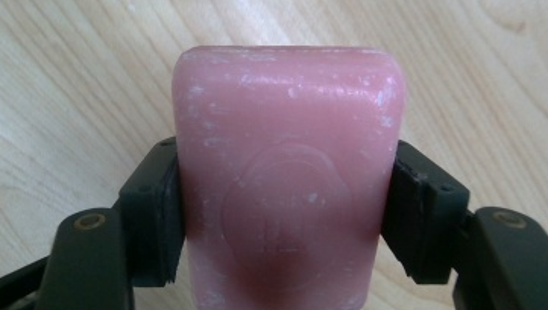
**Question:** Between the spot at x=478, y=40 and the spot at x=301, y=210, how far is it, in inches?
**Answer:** 5

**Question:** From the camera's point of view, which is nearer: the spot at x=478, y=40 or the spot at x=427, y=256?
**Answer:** spot at x=427, y=256

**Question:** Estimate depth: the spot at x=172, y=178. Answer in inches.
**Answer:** 3

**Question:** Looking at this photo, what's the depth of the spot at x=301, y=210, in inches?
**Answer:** 3

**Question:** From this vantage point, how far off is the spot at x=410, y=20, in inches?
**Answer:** 6

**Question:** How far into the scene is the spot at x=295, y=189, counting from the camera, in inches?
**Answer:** 3

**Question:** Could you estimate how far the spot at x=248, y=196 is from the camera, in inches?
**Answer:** 3

